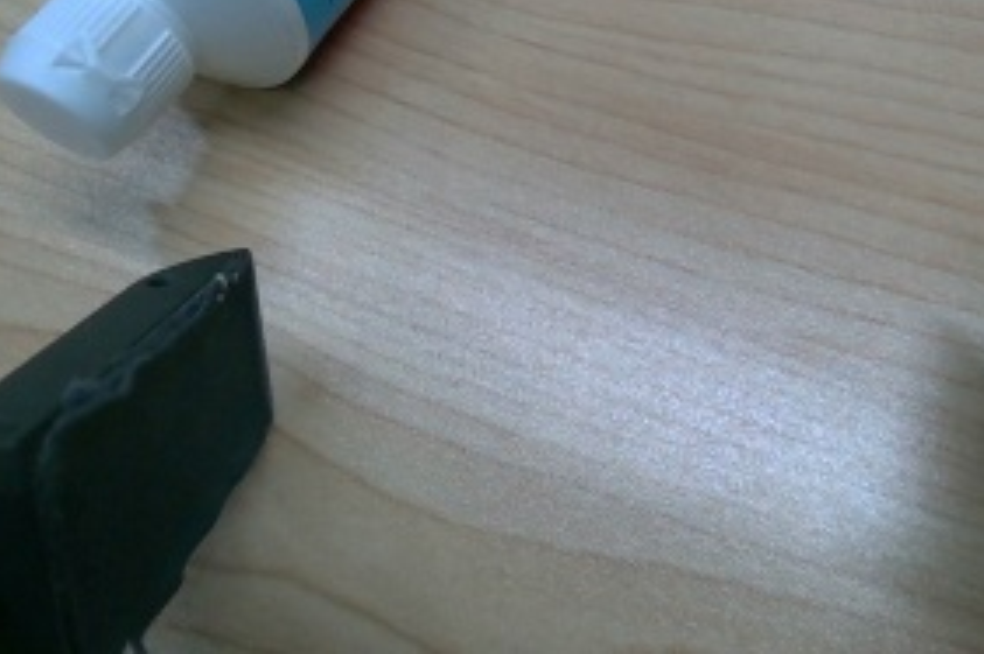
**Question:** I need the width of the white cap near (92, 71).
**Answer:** 2.1cm

